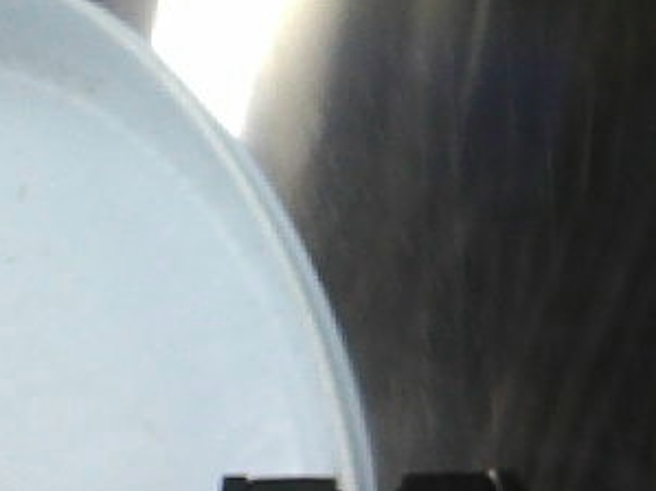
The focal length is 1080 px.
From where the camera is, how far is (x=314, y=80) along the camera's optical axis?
309mm

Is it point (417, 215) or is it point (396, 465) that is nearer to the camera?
point (396, 465)

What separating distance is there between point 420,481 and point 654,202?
0.184 meters

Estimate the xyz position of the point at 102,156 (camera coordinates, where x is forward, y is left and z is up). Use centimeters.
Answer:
(16.5, 3.4, 1.3)

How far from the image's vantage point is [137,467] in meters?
0.157

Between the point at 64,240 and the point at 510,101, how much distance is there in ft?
0.526

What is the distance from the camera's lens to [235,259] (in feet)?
0.505

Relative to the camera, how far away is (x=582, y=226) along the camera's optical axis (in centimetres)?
27.5

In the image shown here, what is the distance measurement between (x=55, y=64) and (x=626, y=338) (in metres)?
0.157

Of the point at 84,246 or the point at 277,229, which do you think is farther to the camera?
the point at 84,246

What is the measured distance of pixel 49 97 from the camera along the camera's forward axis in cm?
16.9

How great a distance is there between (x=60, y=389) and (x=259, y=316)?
34mm

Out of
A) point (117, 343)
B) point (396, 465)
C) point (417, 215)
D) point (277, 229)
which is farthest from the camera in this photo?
point (417, 215)

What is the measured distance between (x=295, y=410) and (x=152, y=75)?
0.159ft

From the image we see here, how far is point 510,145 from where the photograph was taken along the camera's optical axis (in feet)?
0.946

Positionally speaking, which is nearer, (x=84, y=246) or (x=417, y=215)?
(x=84, y=246)

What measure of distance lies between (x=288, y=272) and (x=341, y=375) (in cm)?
1.6

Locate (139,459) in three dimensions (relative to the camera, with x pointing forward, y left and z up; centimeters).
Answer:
(15.7, 2.7, -3.1)

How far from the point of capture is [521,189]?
0.927 feet

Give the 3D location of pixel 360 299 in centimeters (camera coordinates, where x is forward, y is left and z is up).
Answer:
(27.9, -0.9, -1.4)

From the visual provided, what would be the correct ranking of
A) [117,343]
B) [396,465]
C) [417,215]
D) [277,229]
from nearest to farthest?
[277,229], [117,343], [396,465], [417,215]

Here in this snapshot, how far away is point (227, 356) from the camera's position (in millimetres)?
153

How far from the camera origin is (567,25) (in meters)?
0.299
